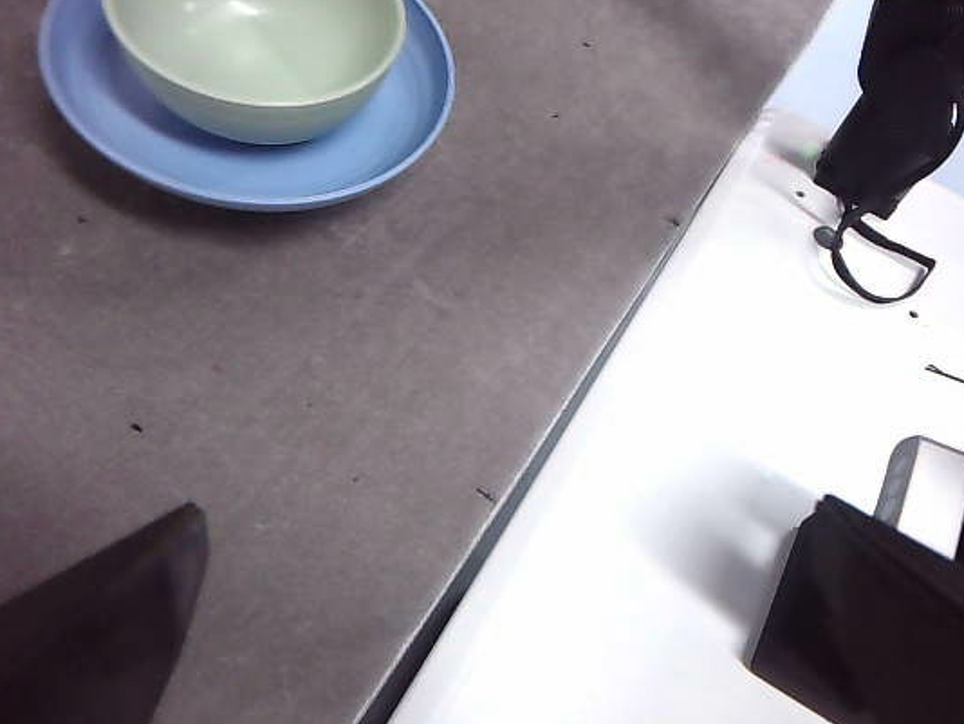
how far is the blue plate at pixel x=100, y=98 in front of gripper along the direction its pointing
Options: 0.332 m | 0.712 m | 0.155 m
0.332 m
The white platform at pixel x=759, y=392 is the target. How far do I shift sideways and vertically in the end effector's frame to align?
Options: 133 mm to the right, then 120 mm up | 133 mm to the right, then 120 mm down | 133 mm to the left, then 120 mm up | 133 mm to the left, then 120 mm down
133 mm to the right, then 120 mm down
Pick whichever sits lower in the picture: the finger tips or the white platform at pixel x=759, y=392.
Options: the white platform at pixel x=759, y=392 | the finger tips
the finger tips
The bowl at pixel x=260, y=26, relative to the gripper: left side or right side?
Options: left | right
left
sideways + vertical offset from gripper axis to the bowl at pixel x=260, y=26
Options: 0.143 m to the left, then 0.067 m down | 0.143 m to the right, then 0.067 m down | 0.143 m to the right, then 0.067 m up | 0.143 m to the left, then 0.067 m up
0.143 m to the left, then 0.067 m up
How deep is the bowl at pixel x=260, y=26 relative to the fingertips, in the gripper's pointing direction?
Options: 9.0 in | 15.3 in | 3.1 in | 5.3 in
15.3 in
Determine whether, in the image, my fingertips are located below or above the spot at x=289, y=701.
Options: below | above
above
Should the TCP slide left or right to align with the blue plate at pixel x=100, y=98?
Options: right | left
left
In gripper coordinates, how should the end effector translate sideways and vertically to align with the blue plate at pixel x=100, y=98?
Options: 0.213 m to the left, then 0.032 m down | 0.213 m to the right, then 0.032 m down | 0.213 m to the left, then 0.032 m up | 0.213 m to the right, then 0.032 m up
0.213 m to the left, then 0.032 m up
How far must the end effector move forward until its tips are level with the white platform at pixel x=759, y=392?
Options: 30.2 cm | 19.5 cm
30.2 cm
